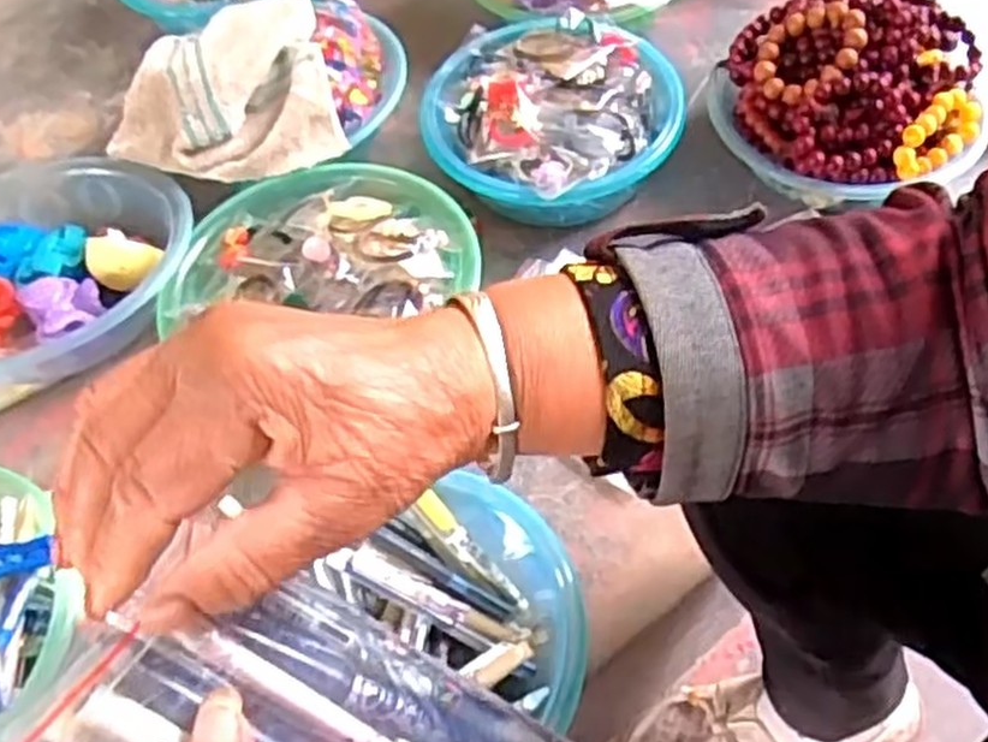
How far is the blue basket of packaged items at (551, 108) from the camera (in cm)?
81.6
